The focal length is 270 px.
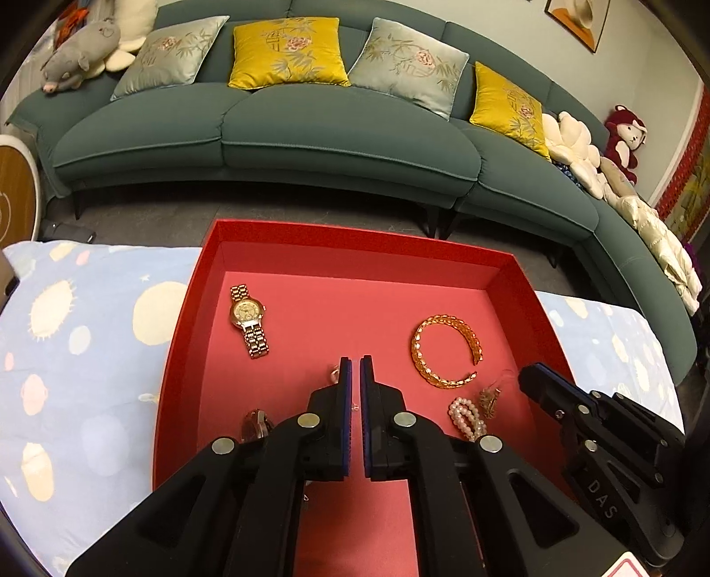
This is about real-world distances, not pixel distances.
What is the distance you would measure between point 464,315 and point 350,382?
0.151m

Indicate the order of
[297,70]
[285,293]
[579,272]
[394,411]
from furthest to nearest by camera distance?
[579,272] → [297,70] → [285,293] → [394,411]

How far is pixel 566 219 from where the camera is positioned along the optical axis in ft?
2.504

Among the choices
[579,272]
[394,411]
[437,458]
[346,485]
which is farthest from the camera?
[579,272]

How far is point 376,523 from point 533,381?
4.70 inches

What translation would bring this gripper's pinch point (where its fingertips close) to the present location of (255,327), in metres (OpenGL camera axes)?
(-0.061, 0.017, -0.029)

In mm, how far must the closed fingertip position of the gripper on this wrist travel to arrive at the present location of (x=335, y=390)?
34

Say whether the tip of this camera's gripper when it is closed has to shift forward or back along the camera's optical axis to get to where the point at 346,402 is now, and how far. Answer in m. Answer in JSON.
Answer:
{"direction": "back", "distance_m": 0.040}

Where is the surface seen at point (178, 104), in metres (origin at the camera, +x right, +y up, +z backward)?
(-0.493, 0.537, -0.494)

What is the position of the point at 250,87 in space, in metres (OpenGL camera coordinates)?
(-0.346, 0.689, -0.652)

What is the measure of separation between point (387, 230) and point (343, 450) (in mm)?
910

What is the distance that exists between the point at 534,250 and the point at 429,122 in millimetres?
853

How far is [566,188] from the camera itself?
0.755m

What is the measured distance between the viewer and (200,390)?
0.444 feet

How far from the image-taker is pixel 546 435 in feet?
0.499

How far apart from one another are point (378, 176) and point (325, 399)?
67.1 centimetres

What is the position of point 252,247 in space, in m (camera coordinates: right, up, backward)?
(-0.072, 0.035, -0.179)

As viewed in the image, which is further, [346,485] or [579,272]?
[579,272]

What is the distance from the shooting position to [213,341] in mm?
157

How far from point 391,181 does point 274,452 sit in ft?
2.350

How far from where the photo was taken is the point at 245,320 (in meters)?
0.160

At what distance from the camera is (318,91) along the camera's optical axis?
649 millimetres

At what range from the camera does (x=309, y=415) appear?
3.13 inches

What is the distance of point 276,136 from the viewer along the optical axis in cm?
55.1

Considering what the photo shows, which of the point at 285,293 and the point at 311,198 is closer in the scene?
the point at 285,293

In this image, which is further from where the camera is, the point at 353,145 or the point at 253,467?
the point at 353,145

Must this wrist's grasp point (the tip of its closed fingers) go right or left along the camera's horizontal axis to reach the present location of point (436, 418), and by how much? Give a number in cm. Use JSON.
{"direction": "right", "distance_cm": 5.2}
